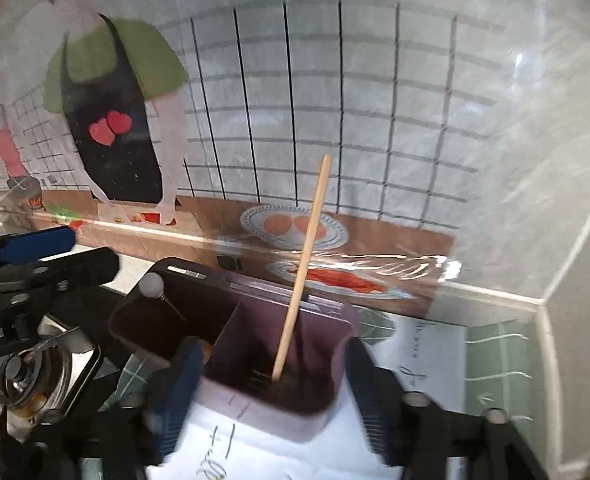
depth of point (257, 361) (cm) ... 27.1
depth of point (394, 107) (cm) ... 20.2
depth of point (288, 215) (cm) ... 30.2
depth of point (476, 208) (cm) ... 22.9
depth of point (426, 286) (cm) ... 29.1
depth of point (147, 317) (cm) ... 23.7
